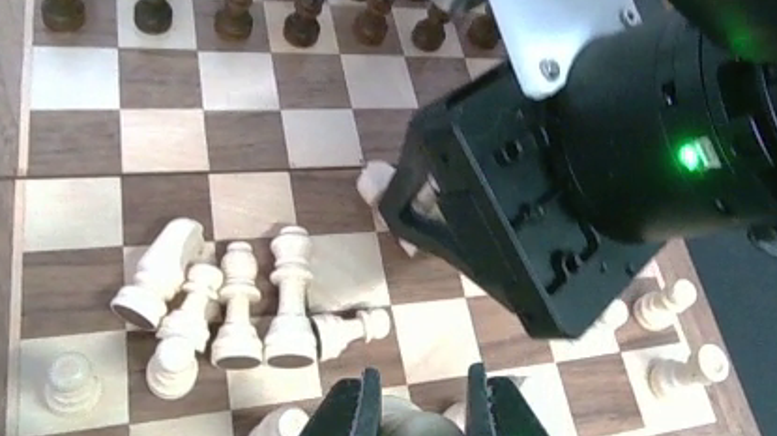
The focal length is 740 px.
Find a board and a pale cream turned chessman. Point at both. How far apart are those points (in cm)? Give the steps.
Board: at (105, 131), depth ≈ 27.0 cm
Pale cream turned chessman: at (238, 345), depth ≈ 23.3 cm
Offset in the image plane ≈ 9.1 cm
Depth offset = 27.0 - 23.3 = 3.7 cm
Straight-line distance = sqrt(offset in the image plane^2 + depth offset^2) = sqrt(9.1^2 + 3.7^2) = 9.8 cm
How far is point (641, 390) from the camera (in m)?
0.288
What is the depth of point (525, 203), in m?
0.182
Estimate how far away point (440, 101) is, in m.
0.202
